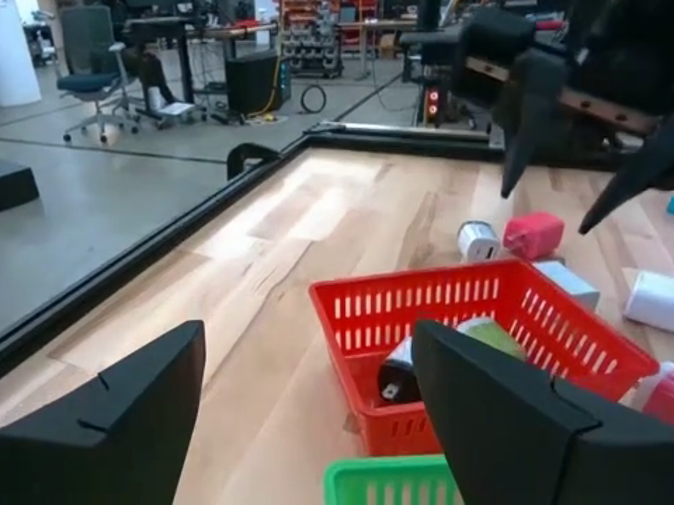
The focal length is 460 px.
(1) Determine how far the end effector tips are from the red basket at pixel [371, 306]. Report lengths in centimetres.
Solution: 20.4cm
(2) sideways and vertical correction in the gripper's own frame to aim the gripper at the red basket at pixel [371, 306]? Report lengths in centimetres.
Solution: right 5.7cm, down 8.0cm
